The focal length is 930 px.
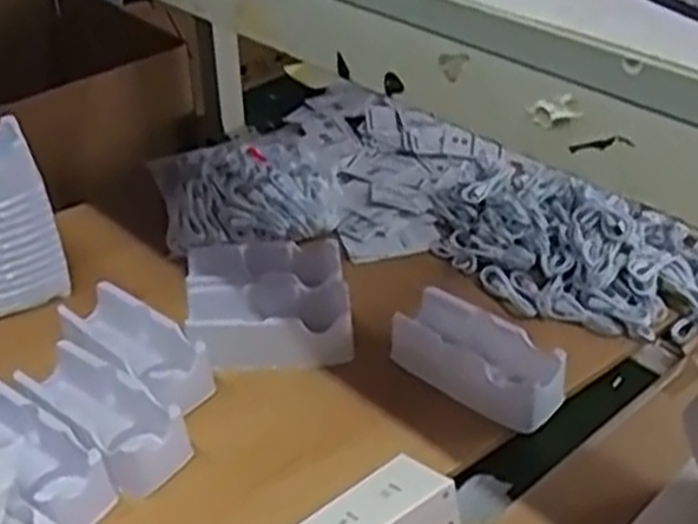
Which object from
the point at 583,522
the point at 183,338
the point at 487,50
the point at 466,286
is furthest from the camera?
the point at 466,286

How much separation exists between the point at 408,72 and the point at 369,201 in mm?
692

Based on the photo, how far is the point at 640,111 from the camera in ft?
1.139

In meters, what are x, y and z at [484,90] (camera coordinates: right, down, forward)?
(0.058, -0.073, 0.398)

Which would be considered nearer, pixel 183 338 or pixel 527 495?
pixel 527 495

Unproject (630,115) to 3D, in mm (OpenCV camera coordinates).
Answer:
(106, -55, 350)

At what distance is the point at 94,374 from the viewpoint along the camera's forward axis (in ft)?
2.771

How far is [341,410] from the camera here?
847 mm

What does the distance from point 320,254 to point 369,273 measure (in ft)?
0.264

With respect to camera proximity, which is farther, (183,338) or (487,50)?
(183,338)

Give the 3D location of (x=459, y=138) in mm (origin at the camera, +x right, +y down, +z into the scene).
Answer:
(149, -166, 1256)

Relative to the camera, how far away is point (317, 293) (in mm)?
946

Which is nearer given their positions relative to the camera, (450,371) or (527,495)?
(527,495)

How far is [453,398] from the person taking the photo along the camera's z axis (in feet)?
2.826

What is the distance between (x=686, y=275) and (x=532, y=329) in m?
0.183

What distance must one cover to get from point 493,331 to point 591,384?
0.392 feet

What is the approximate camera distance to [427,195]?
1142 mm

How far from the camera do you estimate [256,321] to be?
906 millimetres

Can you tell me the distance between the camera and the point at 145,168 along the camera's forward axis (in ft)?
3.830

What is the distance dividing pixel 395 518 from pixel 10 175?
0.501 m

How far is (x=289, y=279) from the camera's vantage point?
957 mm

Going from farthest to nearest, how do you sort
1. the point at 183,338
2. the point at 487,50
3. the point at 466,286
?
1. the point at 466,286
2. the point at 183,338
3. the point at 487,50

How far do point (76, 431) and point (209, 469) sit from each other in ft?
0.382
